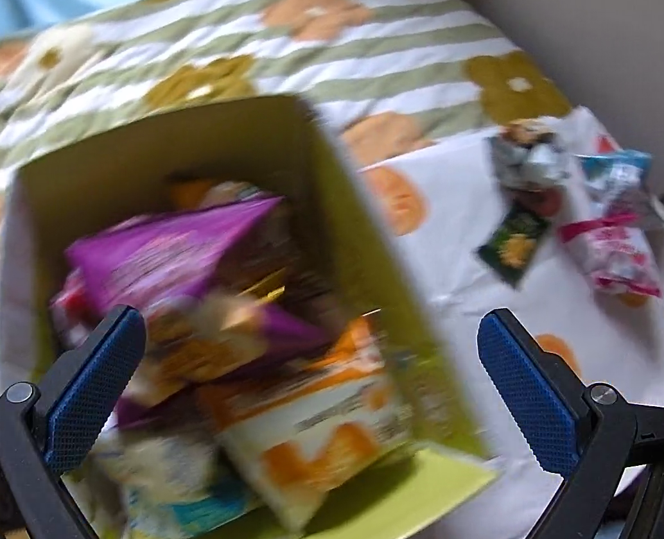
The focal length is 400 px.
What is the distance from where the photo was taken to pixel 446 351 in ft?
0.679

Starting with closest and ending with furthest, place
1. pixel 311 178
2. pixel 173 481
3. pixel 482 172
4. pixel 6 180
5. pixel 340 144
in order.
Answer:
pixel 173 481
pixel 340 144
pixel 311 178
pixel 482 172
pixel 6 180

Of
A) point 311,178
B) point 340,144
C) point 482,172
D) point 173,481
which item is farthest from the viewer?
point 482,172

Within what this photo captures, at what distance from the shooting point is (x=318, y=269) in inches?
13.37

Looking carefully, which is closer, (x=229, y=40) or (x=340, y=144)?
(x=340, y=144)

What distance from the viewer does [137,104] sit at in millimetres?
676

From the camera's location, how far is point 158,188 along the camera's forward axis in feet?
0.974

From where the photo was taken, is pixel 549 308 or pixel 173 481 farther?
pixel 549 308

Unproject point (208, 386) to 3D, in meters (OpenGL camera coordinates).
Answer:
(-0.064, -0.064, -0.198)

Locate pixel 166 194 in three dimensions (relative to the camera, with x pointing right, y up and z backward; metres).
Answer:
(-0.138, 0.060, -0.304)

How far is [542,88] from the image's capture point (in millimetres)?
762

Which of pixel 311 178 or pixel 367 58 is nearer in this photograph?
pixel 311 178

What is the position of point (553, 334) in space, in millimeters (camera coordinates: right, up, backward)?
(199, -66, -313)

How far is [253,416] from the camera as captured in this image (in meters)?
0.194

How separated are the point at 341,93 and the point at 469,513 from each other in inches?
28.53

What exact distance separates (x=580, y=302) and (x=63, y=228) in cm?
47.3

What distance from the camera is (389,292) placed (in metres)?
0.248

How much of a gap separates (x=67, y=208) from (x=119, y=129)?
0.080 meters

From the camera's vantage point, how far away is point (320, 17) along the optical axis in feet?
2.733

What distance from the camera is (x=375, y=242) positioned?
24.7 cm

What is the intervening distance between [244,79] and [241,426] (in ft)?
2.329

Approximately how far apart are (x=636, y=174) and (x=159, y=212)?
506mm

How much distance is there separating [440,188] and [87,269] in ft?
1.100
